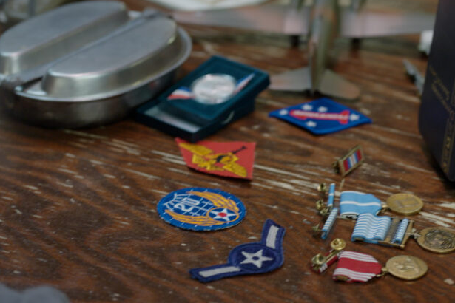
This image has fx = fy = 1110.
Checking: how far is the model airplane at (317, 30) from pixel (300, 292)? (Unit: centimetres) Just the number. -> 34.3
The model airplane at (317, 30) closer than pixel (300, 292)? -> No.
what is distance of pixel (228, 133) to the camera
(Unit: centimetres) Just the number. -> 96.7
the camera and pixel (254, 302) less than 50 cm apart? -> No.
